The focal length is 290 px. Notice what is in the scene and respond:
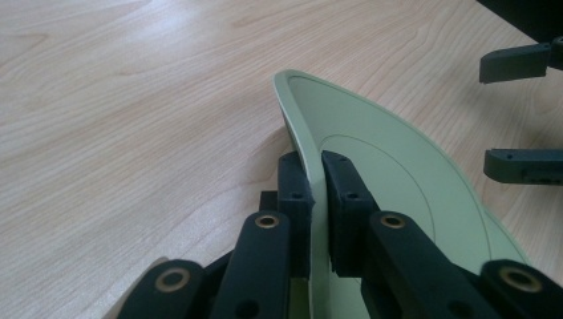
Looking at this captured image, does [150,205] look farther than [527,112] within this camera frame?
No

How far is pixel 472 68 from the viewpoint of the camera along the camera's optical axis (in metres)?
0.263

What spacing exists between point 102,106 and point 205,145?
62mm

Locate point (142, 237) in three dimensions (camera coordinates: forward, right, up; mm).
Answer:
(136, -66, -37)

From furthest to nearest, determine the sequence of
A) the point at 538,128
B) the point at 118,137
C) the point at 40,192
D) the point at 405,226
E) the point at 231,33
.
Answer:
the point at 538,128 > the point at 231,33 > the point at 118,137 > the point at 40,192 > the point at 405,226

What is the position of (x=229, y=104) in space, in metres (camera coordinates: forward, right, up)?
(0.183, -0.033, 0.035)

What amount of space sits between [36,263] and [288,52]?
193 millimetres

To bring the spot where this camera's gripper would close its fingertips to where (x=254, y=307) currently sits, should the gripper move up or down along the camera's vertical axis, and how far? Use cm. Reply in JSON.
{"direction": "down", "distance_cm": 1.8}

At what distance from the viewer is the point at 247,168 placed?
165 millimetres

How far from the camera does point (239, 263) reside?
5.9 centimetres

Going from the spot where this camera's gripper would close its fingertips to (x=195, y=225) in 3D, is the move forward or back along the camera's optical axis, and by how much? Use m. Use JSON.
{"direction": "forward", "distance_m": 0.031}

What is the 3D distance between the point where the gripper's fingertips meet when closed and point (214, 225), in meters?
0.060

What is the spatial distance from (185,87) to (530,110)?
0.290m

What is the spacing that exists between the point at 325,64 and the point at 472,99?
131 millimetres

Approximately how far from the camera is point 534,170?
0.159 metres

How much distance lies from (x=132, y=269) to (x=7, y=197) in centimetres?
6.6

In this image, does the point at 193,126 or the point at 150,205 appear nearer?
the point at 150,205

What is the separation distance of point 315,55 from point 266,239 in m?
0.188

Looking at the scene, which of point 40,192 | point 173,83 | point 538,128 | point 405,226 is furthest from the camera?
point 538,128

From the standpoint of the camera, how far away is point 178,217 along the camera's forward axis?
0.472 ft

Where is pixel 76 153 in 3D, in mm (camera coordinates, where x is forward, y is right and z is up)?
(147, -106, 3)

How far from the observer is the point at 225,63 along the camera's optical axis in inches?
7.83

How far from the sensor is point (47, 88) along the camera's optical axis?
161 millimetres

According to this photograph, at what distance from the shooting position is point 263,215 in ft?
0.248

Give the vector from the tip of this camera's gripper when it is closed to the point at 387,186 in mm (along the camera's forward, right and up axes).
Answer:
(48, 50, -8)

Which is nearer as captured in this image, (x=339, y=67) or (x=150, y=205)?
(x=150, y=205)

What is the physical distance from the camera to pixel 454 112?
0.229 meters
